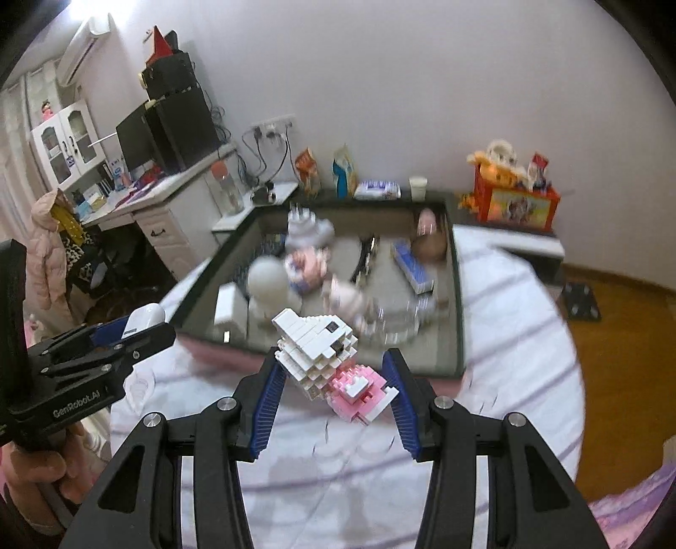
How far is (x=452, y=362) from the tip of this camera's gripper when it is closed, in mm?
109

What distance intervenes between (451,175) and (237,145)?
1.05 metres

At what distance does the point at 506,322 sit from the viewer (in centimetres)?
22.3

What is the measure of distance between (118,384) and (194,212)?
1.07 m

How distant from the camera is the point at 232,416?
2.75 inches

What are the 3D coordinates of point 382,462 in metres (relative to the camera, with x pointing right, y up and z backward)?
(0.039, -0.134, -0.167)

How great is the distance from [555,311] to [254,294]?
329mm

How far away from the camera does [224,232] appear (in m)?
1.07

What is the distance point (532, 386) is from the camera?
0.17m

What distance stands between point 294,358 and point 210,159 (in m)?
1.23

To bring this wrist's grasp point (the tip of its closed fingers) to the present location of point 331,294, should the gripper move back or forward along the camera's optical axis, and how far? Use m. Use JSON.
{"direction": "forward", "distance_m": 0.110}

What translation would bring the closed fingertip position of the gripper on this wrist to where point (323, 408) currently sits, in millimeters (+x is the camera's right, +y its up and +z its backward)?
(-9, -66, -81)

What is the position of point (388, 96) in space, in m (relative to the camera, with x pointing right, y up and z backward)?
(0.218, 0.765, -0.806)

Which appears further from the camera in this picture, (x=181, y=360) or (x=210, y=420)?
(x=181, y=360)

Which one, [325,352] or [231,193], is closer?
[325,352]

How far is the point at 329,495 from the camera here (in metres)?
0.15

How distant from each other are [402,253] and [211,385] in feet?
0.86

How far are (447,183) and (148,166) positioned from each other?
1793mm

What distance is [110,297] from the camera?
1.48m

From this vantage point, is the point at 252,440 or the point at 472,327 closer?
the point at 252,440

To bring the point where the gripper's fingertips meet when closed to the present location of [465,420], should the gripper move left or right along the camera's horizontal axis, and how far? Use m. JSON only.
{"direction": "right", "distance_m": 0.039}

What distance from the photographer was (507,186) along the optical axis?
2.267 feet

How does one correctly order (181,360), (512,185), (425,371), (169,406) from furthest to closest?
(512,185), (181,360), (169,406), (425,371)

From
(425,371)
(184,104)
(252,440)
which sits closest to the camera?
(252,440)

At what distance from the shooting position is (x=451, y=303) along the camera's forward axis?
227 mm

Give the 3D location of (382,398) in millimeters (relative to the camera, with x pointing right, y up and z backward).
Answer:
(19, -41, -91)

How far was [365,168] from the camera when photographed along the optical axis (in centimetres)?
108.1
